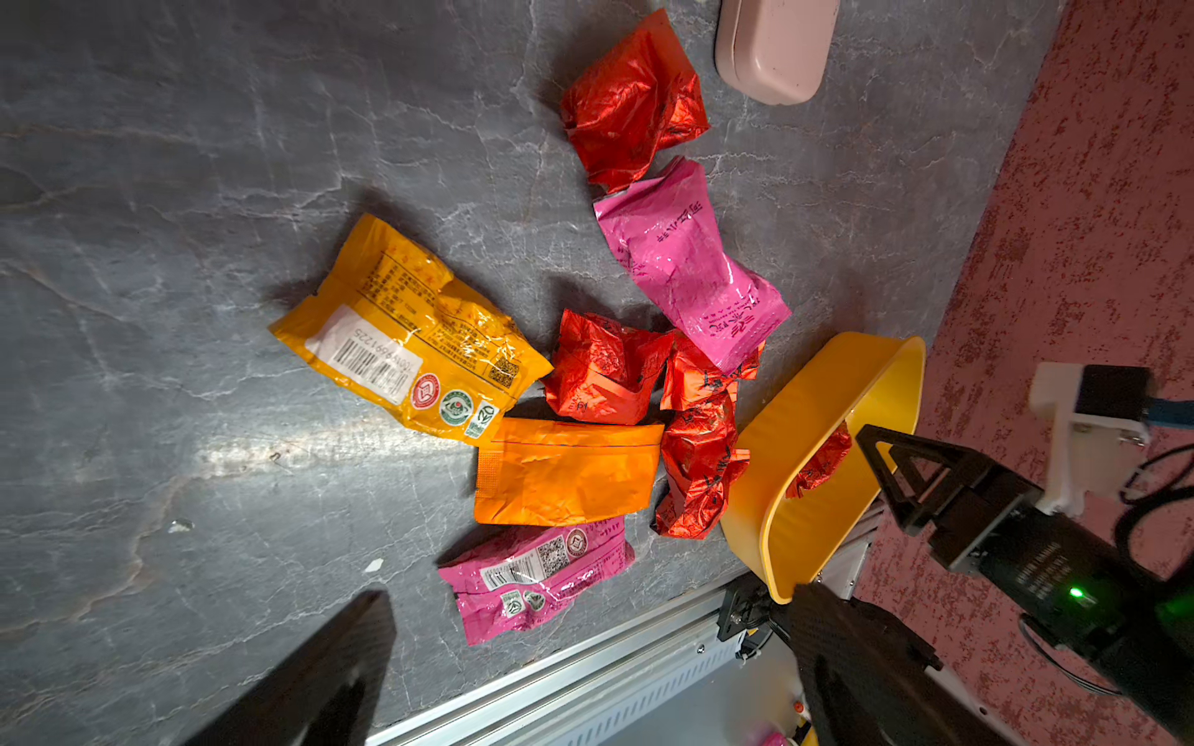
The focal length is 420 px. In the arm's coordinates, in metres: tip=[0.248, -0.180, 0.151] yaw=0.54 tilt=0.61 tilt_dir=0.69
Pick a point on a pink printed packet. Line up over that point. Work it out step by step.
Pink printed packet: pixel (535, 575)
Going straight down, the gripper lands at: (442, 409)
Gap right in the image ≈ 0.034 m
Gap up in the image ≈ -0.104 m
Image right, in the arm's axes = (cos(yaw), sin(yaw)) = (cos(0.54), sin(0.54)) = (0.858, 0.514)
Image up, in the arm's axes = (-sin(yaw), cos(yaw)) = (-0.514, 0.858)
Move = gap right × image right + gap up × image up = 0.034 × (0.858, 0.514) + (-0.104) × (-0.514, 0.858) = (0.083, -0.072) m
Target = tip + move = (0.248, -0.180) + (0.083, -0.072) = (0.331, -0.252) m
Distance to move = √(0.083² + (-0.072)²) = 0.110 m
Already lined up (within 0.02 m)? 0.110 ≥ 0.02, so no
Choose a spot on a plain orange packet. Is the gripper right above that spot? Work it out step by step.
Plain orange packet: pixel (569, 477)
Going straight down, the gripper lands at: (442, 409)
Gap right in the image ≈ 0.061 m
Gap up in the image ≈ -0.056 m
Image right, in the arm's axes = (cos(yaw), sin(yaw)) = (cos(0.54), sin(0.54)) = (0.858, 0.514)
Image up, in the arm's axes = (-sin(yaw), cos(yaw)) = (-0.514, 0.858)
Move = gap right × image right + gap up × image up = 0.061 × (0.858, 0.514) + (-0.056) × (-0.514, 0.858) = (0.081, -0.017) m
Target = tip + move = (0.248, -0.180) + (0.081, -0.017) = (0.329, -0.197) m
Distance to move = √(0.081² + (-0.017)²) = 0.083 m
Lined up (within 0.02 m)? 0.083 ≥ 0.02, so no
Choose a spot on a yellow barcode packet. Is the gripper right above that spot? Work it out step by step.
Yellow barcode packet: pixel (413, 343)
Going straight down, the gripper lands at: (442, 409)
Gap right in the image ≈ -0.009 m
Gap up in the image ≈ 0.031 m
Image right, in the arm's axes = (cos(yaw), sin(yaw)) = (cos(0.54), sin(0.54)) = (0.858, 0.514)
Image up, in the arm's axes = (-sin(yaw), cos(yaw)) = (-0.514, 0.858)
Move = gap right × image right + gap up × image up = -0.009 × (0.858, 0.514) + 0.031 × (-0.514, 0.858) = (-0.024, 0.022) m
Target = tip + move = (0.248, -0.180) + (-0.024, 0.022) = (0.224, -0.158) m
Distance to move = √((-0.024)² + 0.022²) = 0.033 m
Lined up (within 0.02 m)? 0.033 ≥ 0.02, so no
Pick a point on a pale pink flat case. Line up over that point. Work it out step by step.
Pale pink flat case: pixel (775, 46)
Going straight down, the gripper lands at: (442, 409)
Gap right in the image ≈ 0.194 m
Gap up in the image ≈ 0.148 m
Image right, in the arm's axes = (cos(yaw), sin(yaw)) = (cos(0.54), sin(0.54)) = (0.858, 0.514)
Image up, in the arm's axes = (-sin(yaw), cos(yaw)) = (-0.514, 0.858)
Move = gap right × image right + gap up × image up = 0.194 × (0.858, 0.514) + 0.148 × (-0.514, 0.858) = (0.090, 0.227) m
Target = tip + move = (0.248, -0.180) + (0.090, 0.227) = (0.338, 0.047) m
Distance to move = √(0.090² + 0.227²) = 0.244 m
Already lined up (within 0.02 m)? 0.244 ≥ 0.02, so no
